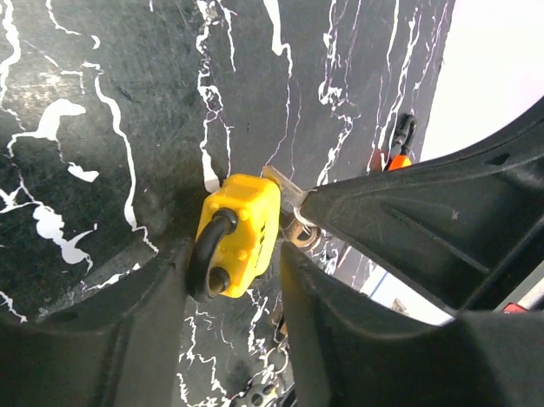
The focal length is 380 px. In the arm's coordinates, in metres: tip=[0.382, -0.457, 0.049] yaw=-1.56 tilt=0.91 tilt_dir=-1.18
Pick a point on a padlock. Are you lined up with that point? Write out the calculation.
Padlock: pixel (238, 233)
Spot straight below the gripper: (228, 244)
Error right in the image ≈ 0.005 m
Error up in the image ≈ 0.003 m
Image right, in the arm's axes = (cos(yaw), sin(yaw)) = (cos(-1.56), sin(-1.56)) = (0.011, -1.000)
Image up, in the arm's axes = (-sin(yaw), cos(yaw)) = (1.000, 0.011)
Move = error right * image right + error up * image up = 0.005 * (0.011, -1.000) + 0.003 * (1.000, 0.011) = (0.003, -0.005) m
Target = tip + move = (0.382, -0.457) + (0.003, -0.005) = (0.385, -0.462) m
Length of the move = sqrt(0.003^2 + (-0.005)^2) = 0.006 m
Lined up (within 0.02 m)? 0.006 < 0.02, so yes
